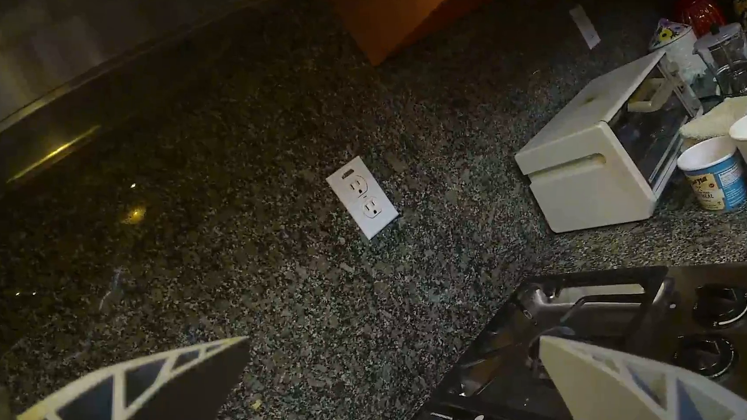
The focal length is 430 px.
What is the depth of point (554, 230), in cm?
83.7
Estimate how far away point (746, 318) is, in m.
0.392
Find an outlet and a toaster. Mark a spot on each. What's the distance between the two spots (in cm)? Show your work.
Outlet: pixel (352, 183), depth ≈ 64.3 cm
Toaster: pixel (601, 162), depth ≈ 68.1 cm
Gap in the image plane ≈ 40.6 cm
Depth gap = 68.1 - 64.3 = 3.8 cm
Straight-line distance = √(gap in the image plane² + depth gap²) = √(40.6² + 3.8²) = 40.8 cm
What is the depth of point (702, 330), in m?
0.419
